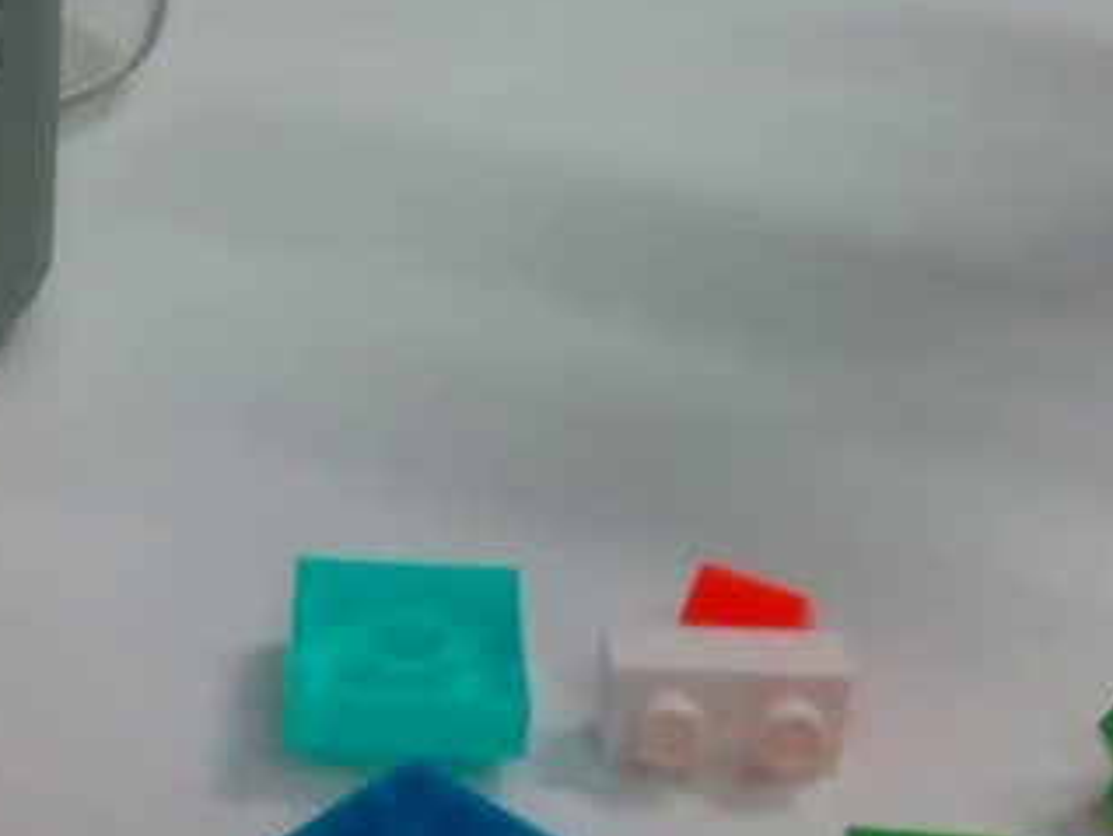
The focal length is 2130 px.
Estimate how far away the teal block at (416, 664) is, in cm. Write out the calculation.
Physical size ≈ 3.2 cm
Opposite edges: (285, 664), (526, 664)
Size in pixels = 526 - 285 = 241 px
Depth = focal length · physical size / size in pixels = 2130 · 3.2 / 241 = 28.3 cm
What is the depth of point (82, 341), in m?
0.39
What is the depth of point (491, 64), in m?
0.54
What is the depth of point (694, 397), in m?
0.38
